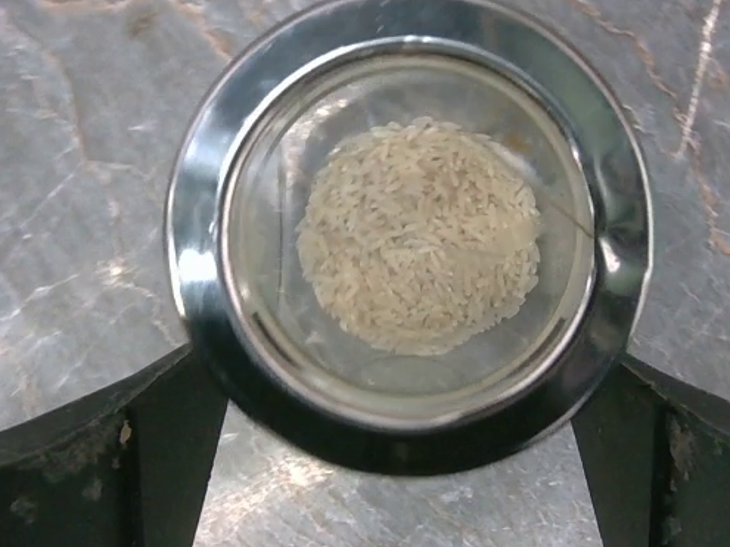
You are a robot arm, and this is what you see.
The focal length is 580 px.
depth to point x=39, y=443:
8.3 centimetres.
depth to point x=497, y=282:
10.3 centimetres.
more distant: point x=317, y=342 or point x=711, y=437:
Point x=317, y=342.
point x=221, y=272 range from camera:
10.5 centimetres.
